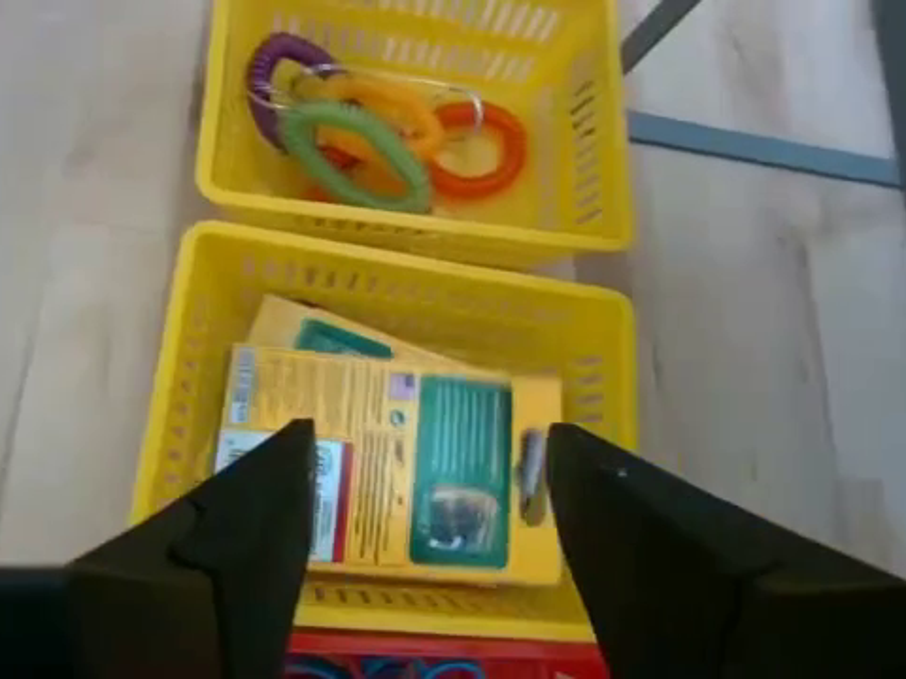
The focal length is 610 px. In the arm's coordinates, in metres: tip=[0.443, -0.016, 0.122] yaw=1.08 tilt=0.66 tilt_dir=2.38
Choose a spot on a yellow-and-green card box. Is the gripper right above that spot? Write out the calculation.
Yellow-and-green card box: pixel (395, 463)
Going straight down, the gripper lands at: (347, 476)
Gap right in the picture ≈ 0.016 m
Gap up in the picture ≈ 0.005 m
Picture right, in the arm's axes = (cos(yaw), sin(yaw)) = (cos(1.08), sin(1.08)) = (0.471, 0.882)
Picture up, in the arm's axes = (-sin(yaw), cos(yaw)) = (-0.882, 0.471)
Move = gap right * picture right + gap up * picture up = 0.016 * (0.471, 0.882) + 0.005 * (-0.882, 0.471) = (0.003, 0.016) m
Goal = tip + move = (0.443, -0.016) + (0.003, 0.016) = (0.446, 0.000) m
Length of the move = sqrt(0.003^2 + 0.016^2) = 0.016 m
Lined up (within 0.02 m)? 0.016 < 0.02, so yes
